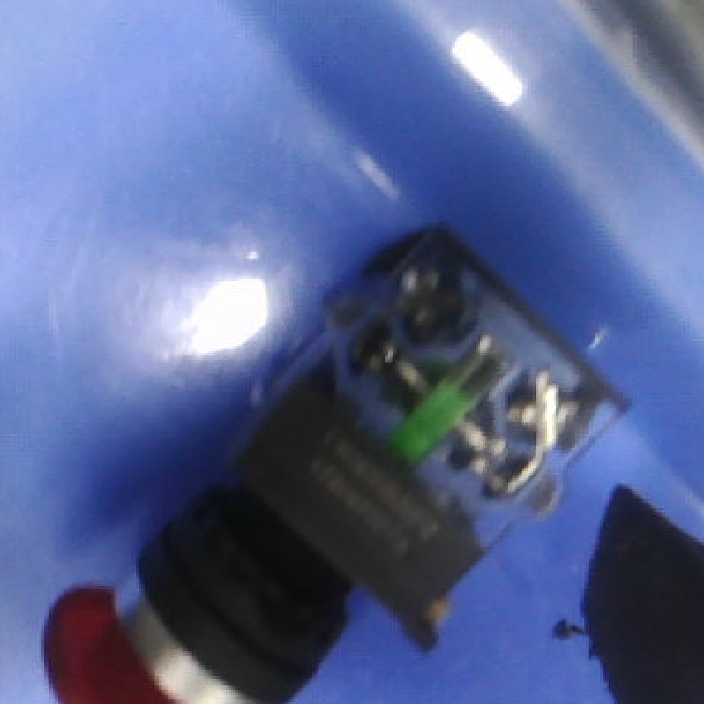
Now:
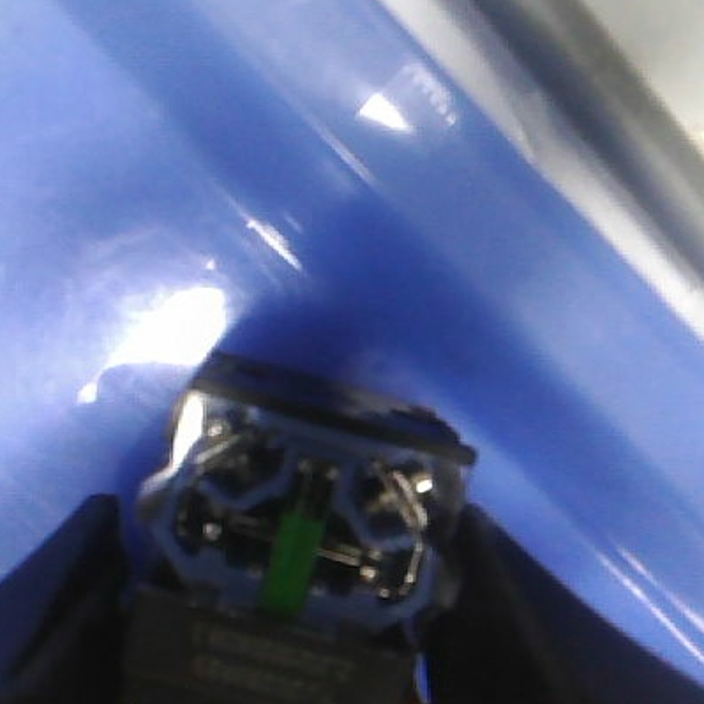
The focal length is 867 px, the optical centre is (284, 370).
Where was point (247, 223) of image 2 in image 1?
[352, 158]
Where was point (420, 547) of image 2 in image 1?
moved
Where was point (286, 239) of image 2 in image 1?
[387, 173]
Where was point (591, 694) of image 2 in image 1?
on the gripper
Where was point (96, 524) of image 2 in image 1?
on the gripper
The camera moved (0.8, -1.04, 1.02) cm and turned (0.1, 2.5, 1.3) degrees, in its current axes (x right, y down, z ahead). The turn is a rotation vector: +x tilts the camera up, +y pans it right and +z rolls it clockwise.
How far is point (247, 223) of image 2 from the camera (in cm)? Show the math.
Same point in image 1: (352, 158)
Lens distortion: small
Without the rotation = (352, 158) rotated by (-0.1, -2.5, -1.3) degrees = (309, 159)
Parallax in y = 159 − 223 = -64 px
Pixels from centre = 159 − 370 = -211 px
Depth = (focal length × move down − pixels from centre × move ahead) ÷ parallax = (867 × (-1.04) − (-211) × 1.02) ÷ (-64) = (-901.68 − (-215.22)) ÷ (-64) = -686.46 ÷ (-64) = 10.7 cm
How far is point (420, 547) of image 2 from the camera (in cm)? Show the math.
Same point in image 1: it moved, so can't triangulate
Estimated depth ≈ 9.1 cm
